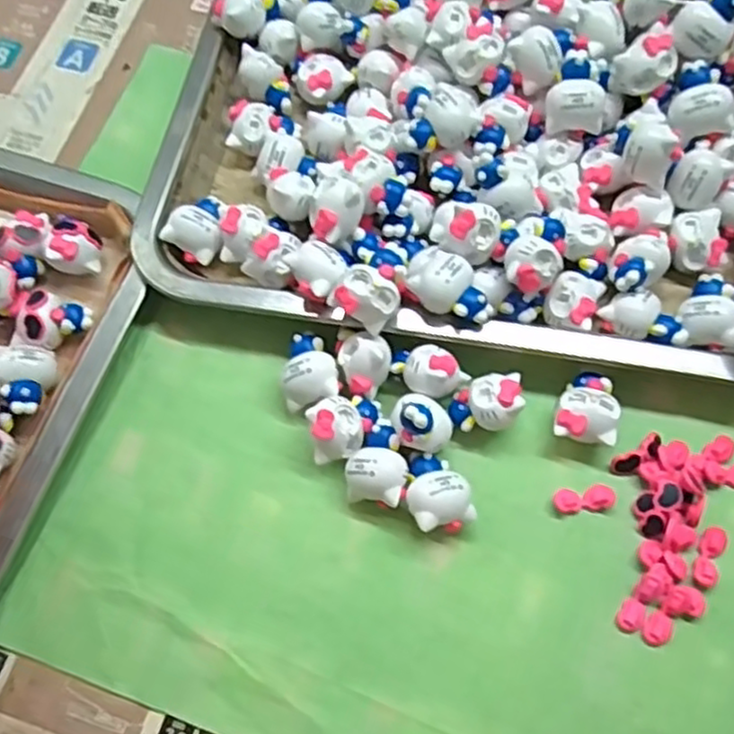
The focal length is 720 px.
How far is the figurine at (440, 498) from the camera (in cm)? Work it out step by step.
Edge pixels: (404, 498), (471, 498)
True span ≈ 2.7 cm
Span in pixels = 471 − 404 = 67 px
Depth = focal length × true span / span in pixels = 720 × 2.7 / 67 = 29.0 cm
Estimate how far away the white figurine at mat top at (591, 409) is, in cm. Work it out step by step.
Edge pixels: (587, 372), (587, 444)
True span ≈ 3.0 cm
Span in pixels = 444 − 372 = 72 px
Depth = focal length × true span / span in pixels = 720 × 3.0 / 72 = 30.0 cm
